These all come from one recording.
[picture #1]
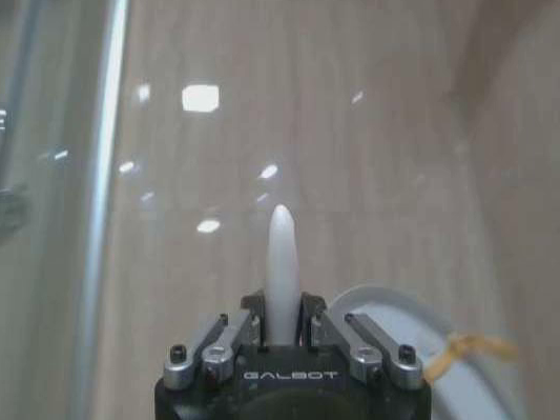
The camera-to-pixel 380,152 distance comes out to 105.1 cm.
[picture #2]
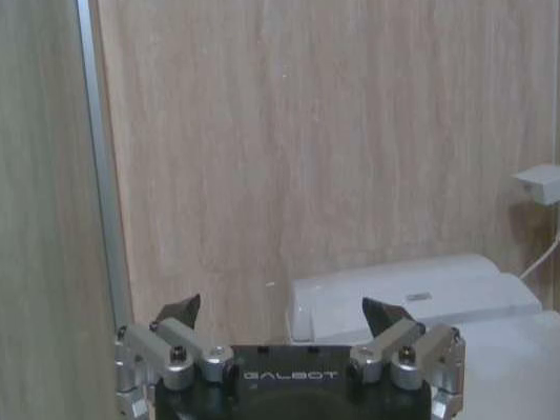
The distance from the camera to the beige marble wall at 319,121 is 78.8 cm.
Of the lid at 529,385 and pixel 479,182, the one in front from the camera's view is the lid at 529,385.
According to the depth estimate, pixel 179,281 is 80.1 cm from the camera.
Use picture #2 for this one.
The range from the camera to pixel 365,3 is 76.8 cm.
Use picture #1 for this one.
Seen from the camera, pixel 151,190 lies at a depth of 90.7 cm.
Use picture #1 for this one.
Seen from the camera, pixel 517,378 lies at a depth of 89.6 cm.
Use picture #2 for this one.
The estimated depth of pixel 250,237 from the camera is 80.4 cm.
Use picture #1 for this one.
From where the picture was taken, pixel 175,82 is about 101.0 cm away.
